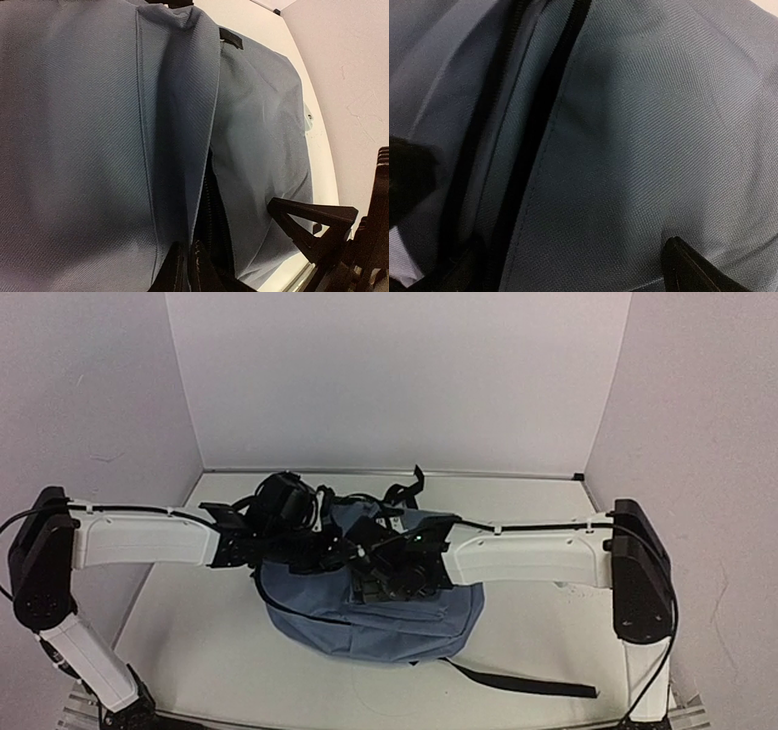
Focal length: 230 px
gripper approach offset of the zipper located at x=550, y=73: 4.4 cm
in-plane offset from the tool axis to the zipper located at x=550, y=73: left: 1.5 cm, up: 6.6 cm
